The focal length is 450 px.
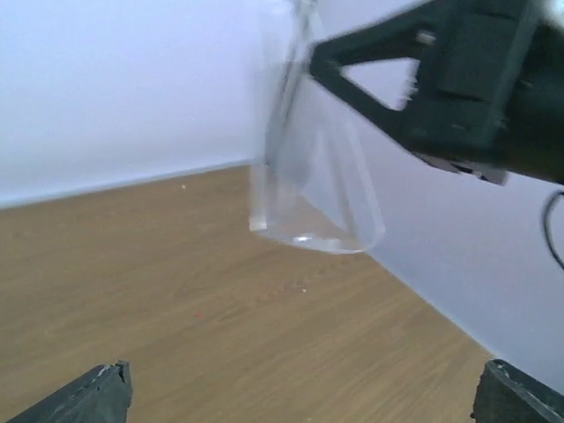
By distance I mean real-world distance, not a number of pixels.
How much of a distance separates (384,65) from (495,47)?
0.58m

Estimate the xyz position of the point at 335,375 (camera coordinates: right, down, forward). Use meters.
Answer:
(0.062, 0.188, 0.504)

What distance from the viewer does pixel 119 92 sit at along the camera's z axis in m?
0.65

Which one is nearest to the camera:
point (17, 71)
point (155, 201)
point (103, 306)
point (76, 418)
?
point (76, 418)

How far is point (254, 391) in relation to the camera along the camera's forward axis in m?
0.46

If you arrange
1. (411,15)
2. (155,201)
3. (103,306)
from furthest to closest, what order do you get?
(155,201)
(103,306)
(411,15)

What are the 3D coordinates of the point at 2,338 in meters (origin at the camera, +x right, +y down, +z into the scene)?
(-0.274, 0.125, 0.440)

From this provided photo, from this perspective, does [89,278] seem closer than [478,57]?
No

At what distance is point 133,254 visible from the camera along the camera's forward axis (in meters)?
0.58

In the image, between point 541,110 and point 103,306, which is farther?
point 103,306

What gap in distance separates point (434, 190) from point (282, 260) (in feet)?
0.82

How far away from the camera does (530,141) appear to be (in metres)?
0.16

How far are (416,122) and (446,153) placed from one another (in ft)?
0.05

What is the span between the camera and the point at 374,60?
21.4cm

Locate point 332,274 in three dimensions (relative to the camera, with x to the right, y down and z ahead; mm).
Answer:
(74, 93, 653)

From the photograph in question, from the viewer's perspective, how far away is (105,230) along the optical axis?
610 mm

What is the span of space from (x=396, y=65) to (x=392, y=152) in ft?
0.42

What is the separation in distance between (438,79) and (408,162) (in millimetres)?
552

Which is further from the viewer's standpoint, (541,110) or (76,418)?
(541,110)

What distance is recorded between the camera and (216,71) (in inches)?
29.25

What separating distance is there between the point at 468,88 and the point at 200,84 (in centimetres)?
64.0

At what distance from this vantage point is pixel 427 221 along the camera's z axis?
68.2 centimetres

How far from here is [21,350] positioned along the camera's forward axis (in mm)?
436
